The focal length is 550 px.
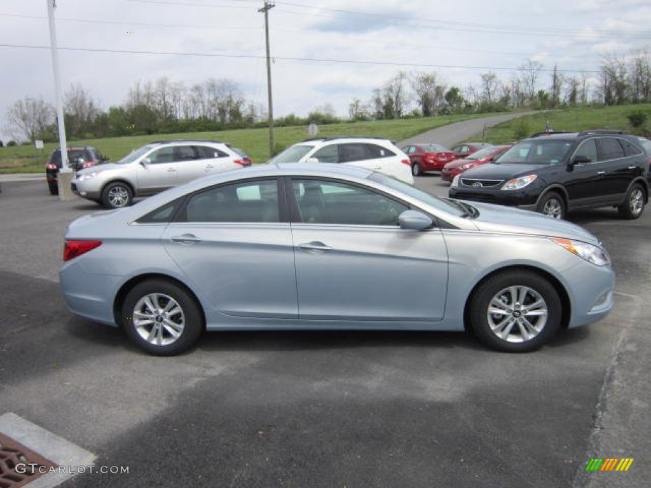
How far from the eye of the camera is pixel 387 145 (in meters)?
12.8

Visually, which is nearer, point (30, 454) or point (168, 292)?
point (30, 454)

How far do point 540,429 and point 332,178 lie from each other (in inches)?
94.3

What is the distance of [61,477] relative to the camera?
2977 millimetres

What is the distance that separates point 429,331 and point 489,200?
5371mm

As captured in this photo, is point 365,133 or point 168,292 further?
point 365,133

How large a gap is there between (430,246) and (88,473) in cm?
279

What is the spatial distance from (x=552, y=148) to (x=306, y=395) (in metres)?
8.42

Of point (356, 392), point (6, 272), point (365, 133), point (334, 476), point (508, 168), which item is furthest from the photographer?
point (365, 133)

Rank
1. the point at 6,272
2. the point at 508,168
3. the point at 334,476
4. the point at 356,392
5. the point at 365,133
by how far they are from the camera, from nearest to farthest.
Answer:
the point at 334,476, the point at 356,392, the point at 6,272, the point at 508,168, the point at 365,133

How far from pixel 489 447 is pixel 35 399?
3.05 metres

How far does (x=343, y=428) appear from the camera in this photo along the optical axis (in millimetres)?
3393

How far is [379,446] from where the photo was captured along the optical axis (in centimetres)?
319

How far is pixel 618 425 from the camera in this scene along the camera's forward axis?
11.0 ft

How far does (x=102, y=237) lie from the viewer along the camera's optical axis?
4598 millimetres

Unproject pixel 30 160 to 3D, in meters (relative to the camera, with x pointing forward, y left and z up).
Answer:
(49.69, 26.50, 7.50)

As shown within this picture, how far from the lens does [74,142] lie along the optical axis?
77000mm

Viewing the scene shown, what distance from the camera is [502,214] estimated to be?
4914 millimetres

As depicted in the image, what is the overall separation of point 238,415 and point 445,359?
1.71m

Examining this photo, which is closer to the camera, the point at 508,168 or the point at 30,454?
the point at 30,454

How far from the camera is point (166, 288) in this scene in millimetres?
4484

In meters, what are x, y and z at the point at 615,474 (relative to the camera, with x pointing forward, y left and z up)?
(2.90, -1.52, -1.21)

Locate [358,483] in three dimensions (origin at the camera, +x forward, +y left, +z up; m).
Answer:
(2.86, -0.17, -1.24)
